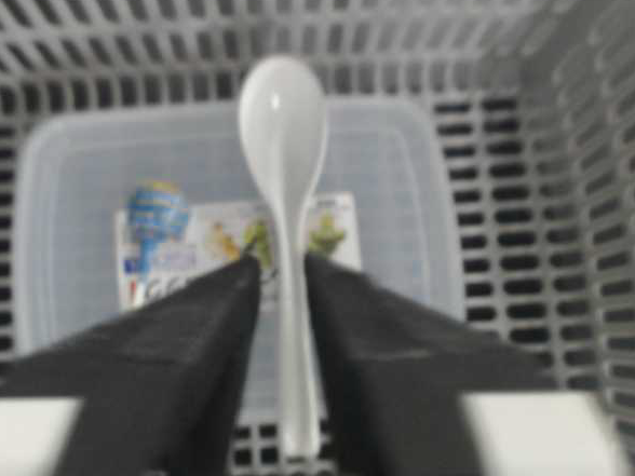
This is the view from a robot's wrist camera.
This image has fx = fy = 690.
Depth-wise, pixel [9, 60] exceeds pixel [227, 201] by 63 millimeters.
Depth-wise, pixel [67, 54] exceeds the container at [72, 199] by 70 millimeters.
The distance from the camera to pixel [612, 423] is 380 millimeters.
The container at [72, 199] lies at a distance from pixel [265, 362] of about 123 millimeters.
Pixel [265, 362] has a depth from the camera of 333 millimeters.
